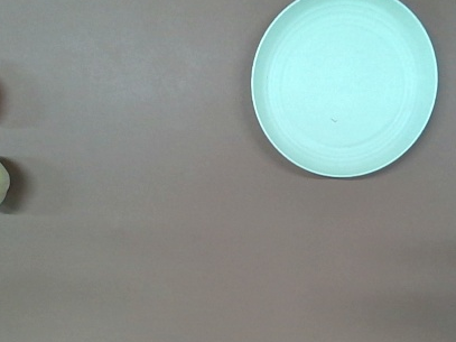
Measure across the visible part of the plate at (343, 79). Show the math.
Physical size ≈ 22.8 cm
Opposite edges: (251, 80), (437, 80)
Size in pixels = 437 − 251 = 186 px
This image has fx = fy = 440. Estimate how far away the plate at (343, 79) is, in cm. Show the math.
Distance from the camera = focal length × physical size ÷ size in pixels = 440 × 22.8 ÷ 186 = 53.9 cm
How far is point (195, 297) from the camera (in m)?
0.62
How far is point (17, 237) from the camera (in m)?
0.62
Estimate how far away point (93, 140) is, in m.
0.59
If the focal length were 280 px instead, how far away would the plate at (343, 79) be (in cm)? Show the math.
Distance from the camera = focal length × physical size ÷ size in pixels = 280 × 22.8 ÷ 186 = 34.3 cm
